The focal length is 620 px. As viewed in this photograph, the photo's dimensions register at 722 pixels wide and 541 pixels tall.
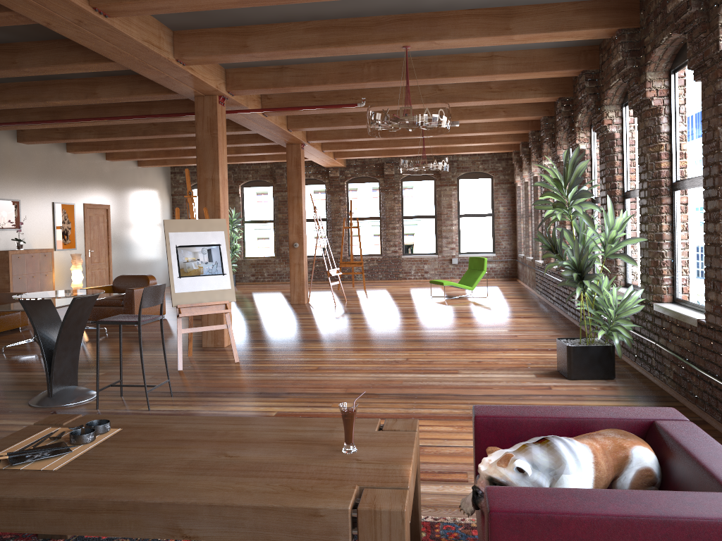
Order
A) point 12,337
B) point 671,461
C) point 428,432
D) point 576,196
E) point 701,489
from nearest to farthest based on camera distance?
1. point 701,489
2. point 671,461
3. point 428,432
4. point 576,196
5. point 12,337

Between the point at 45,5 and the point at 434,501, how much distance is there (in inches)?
167

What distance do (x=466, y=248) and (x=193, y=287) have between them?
10.8 m

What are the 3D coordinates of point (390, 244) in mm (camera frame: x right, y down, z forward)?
(796, 83, 16590)

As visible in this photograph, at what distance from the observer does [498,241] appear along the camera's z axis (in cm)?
1625

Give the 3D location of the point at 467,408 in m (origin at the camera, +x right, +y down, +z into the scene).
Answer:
(0.82, 1.28, 4.81)

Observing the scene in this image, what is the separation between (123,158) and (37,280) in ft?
12.9

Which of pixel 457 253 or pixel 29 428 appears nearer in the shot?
pixel 29 428

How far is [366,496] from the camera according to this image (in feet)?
6.47

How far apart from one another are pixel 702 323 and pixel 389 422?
2.86 meters

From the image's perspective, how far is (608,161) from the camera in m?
6.96

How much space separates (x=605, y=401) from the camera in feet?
16.1

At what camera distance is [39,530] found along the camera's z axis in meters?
2.04

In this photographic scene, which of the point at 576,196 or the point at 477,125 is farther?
the point at 477,125

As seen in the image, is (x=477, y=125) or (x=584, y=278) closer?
(x=584, y=278)

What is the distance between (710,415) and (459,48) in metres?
4.48

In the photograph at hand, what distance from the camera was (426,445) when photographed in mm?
4005

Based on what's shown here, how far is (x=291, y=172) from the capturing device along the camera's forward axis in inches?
471

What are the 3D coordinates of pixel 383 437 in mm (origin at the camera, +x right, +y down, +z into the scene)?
(93, 793, 2523)

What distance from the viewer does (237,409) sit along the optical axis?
4938mm

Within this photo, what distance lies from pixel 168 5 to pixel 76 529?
384 cm

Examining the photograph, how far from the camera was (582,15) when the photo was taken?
5580mm

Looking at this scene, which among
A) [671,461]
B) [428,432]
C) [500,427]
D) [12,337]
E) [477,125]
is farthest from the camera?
[477,125]
